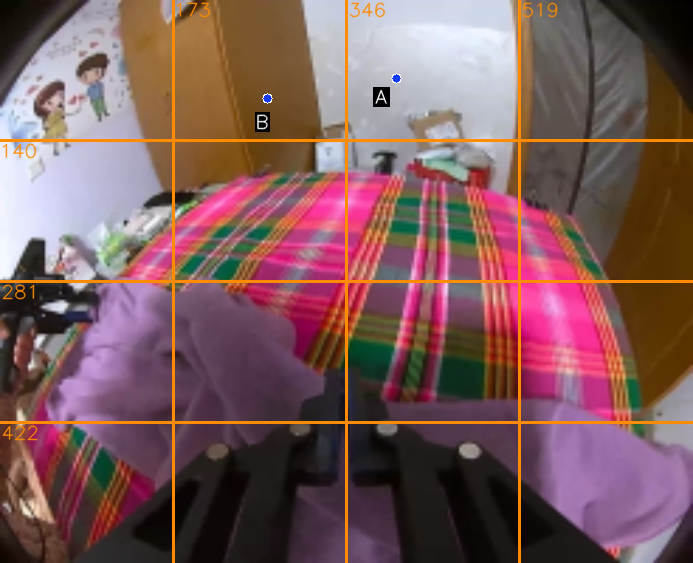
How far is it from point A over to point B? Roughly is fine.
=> It comes to 57 centimetres.
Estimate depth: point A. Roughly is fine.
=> It's about 84 centimetres away.
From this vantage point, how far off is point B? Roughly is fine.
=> Estimated at 79 centimetres.
